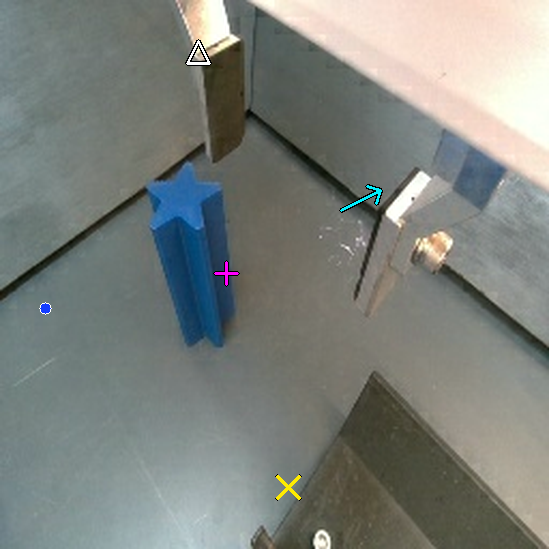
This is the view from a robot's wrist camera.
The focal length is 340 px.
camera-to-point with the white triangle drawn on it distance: 117 mm.
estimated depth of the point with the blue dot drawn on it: 273 mm.
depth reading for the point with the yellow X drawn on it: 212 mm.
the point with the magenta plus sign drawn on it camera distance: 237 mm.
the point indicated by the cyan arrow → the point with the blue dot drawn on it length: 301 mm.
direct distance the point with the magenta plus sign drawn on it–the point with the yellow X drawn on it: 113 mm.
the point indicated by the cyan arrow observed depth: 314 mm.
